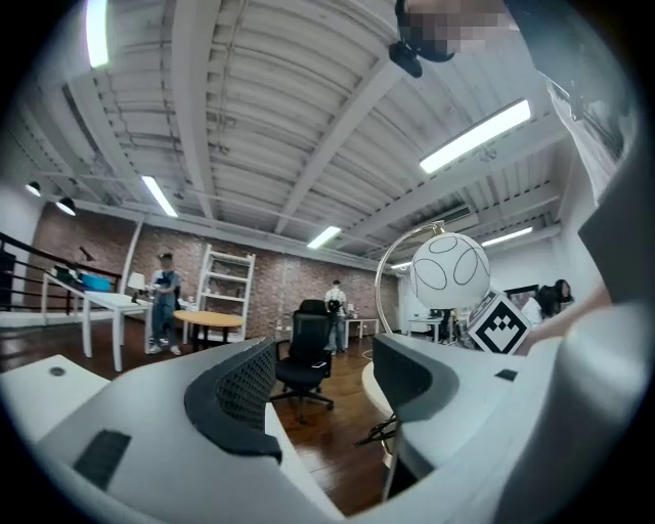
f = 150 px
Operator: Depth of the spot at (x=307, y=326) from the viewer?
1. 0.84 meters 2. 3.43 meters 3. 1.70 meters 4. 6.92 meters
Robot: 3. 1.70 meters
Operator: The spot at (x=379, y=180) or the spot at (x=271, y=328), which one's closer?
1. the spot at (x=379, y=180) 2. the spot at (x=271, y=328)
Robot: 1. the spot at (x=379, y=180)
Operator: Say the depth of the spot at (x=342, y=338).
1. 3.51 meters 2. 1.60 meters
Robot: 1. 3.51 meters
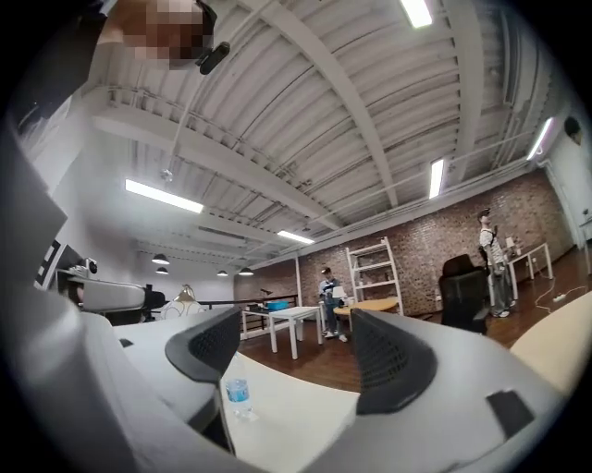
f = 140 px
Operator: Depth of the spot at (x=309, y=298) from the viewer?
1. 13.75 meters 2. 9.56 meters 3. 6.64 meters 4. 4.62 meters
Robot: 4. 4.62 meters
Operator: The spot at (x=283, y=316) or the spot at (x=361, y=242), which one's closer?
1. the spot at (x=361, y=242) 2. the spot at (x=283, y=316)
Robot: 2. the spot at (x=283, y=316)
Operator: Say the depth of the spot at (x=360, y=214).
1. 6.95 meters 2. 3.84 meters
Robot: 2. 3.84 meters
